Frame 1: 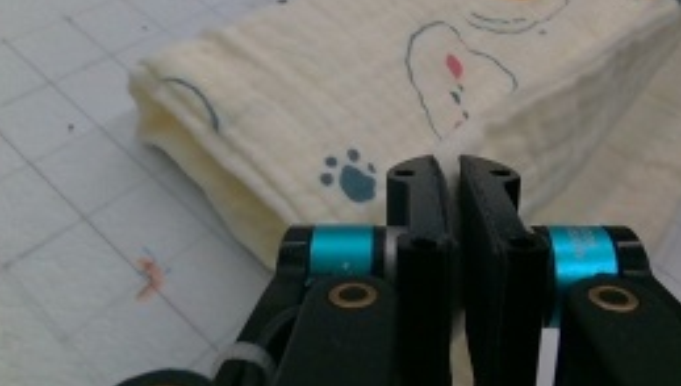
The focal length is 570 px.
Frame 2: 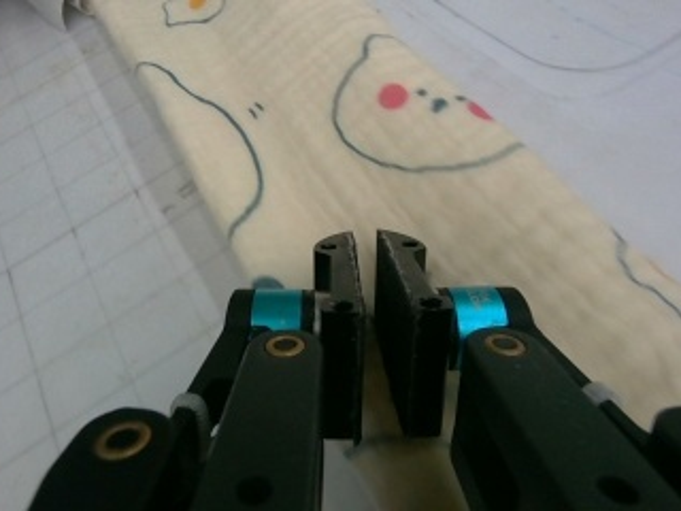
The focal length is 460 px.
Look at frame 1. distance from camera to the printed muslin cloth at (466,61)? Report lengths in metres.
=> Roughly 0.191 m.
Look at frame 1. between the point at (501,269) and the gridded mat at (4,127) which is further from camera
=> The gridded mat at (4,127).
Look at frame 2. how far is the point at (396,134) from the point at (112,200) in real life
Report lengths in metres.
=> Roughly 0.098 m.
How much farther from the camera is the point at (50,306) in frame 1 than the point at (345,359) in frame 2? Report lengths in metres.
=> 0.059 m.
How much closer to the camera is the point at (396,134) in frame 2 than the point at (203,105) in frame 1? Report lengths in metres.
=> 0.029 m.
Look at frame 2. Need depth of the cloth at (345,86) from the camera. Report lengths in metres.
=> Roughly 0.126 m.
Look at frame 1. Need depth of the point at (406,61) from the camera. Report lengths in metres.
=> Roughly 0.183 m.
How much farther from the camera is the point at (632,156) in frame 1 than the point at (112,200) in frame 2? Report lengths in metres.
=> 0.035 m.
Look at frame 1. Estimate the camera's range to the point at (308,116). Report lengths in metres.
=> Roughly 0.157 m.
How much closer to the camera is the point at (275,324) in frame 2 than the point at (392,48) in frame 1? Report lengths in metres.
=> 0.105 m.
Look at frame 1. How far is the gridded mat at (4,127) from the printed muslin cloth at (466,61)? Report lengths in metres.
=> Roughly 0.140 m.
